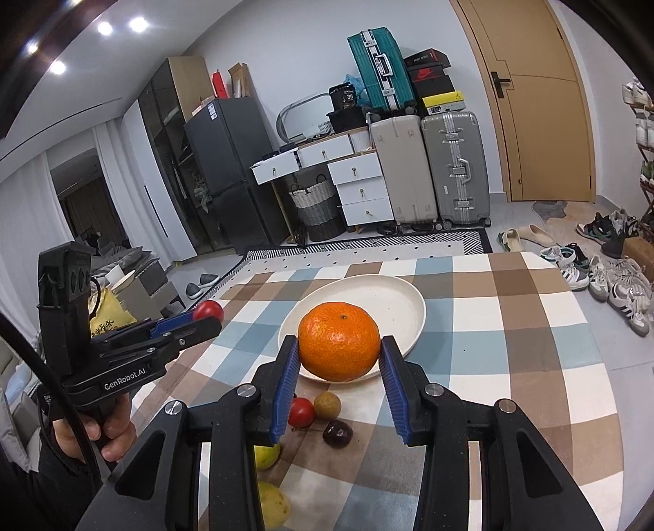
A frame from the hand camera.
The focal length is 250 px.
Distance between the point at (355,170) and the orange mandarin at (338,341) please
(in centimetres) 185.0 cm.
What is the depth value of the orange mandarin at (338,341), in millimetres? 117 mm.
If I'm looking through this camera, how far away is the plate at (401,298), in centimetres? 39.9 cm.
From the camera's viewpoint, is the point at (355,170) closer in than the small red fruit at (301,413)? No.
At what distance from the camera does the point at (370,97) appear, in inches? 57.1 in.
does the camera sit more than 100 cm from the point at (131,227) Yes.
